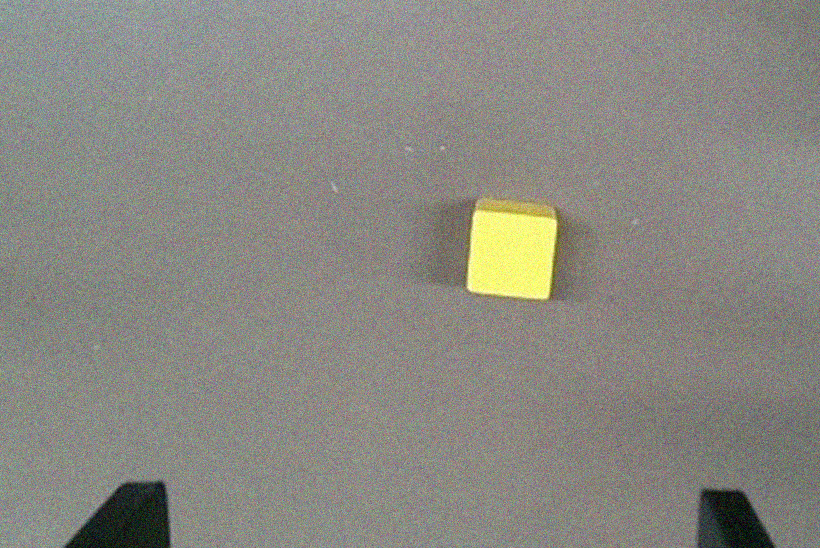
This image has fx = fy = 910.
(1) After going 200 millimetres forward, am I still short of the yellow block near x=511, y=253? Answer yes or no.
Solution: Yes.
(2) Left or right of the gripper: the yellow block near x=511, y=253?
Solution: right
